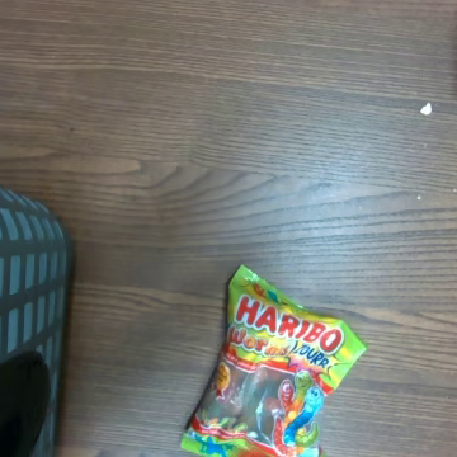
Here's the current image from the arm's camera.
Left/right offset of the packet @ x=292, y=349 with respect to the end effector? 0.029 m to the right
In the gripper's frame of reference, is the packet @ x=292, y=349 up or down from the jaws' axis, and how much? 0.190 m down
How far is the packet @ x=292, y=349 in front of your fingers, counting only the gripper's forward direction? approximately 0.218 m
